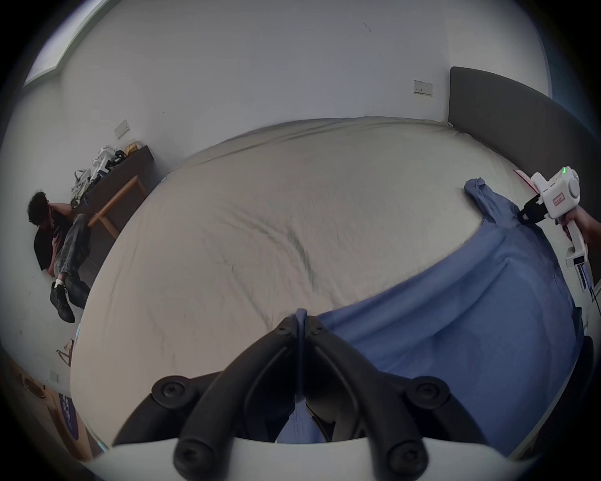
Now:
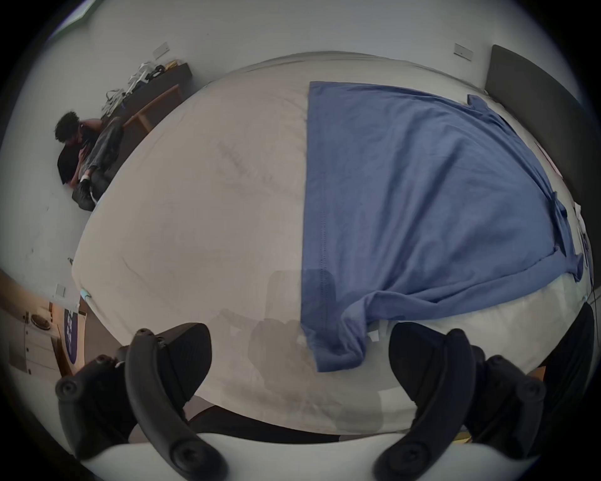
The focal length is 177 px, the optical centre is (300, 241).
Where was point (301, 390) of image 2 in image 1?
out of view
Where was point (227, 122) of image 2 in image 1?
[173, 310]
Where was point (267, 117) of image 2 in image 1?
[213, 321]
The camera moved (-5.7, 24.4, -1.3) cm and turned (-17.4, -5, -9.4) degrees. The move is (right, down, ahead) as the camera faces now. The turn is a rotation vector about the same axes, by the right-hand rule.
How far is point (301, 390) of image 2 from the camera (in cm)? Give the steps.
In image 1: out of view, so can't triangulate
Depth ≈ 10.0 cm
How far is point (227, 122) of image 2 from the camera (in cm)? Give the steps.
In image 1: (173, 310)
Lens distortion: too large to triangulate
Depth ≈ 28.8 cm
